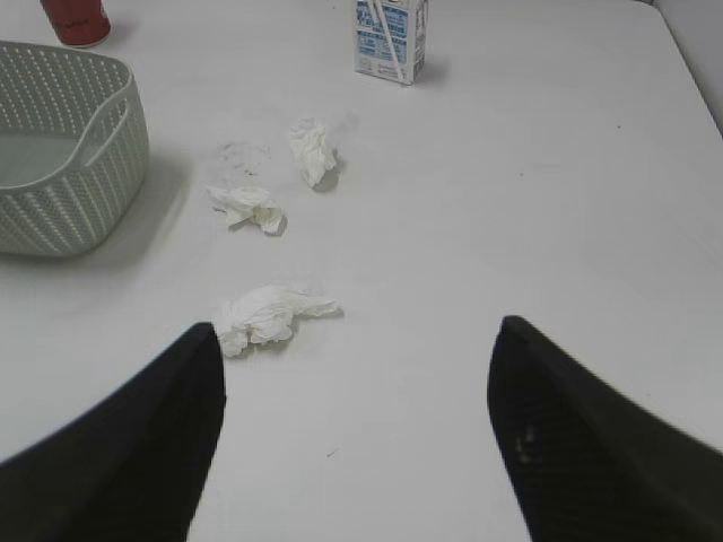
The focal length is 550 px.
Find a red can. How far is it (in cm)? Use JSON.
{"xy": [75, 18], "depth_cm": 57.4}
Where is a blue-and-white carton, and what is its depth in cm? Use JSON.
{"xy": [397, 38], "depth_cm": 50.3}
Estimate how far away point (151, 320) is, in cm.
38.1
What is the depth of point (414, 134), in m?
0.488
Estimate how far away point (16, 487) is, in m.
0.065
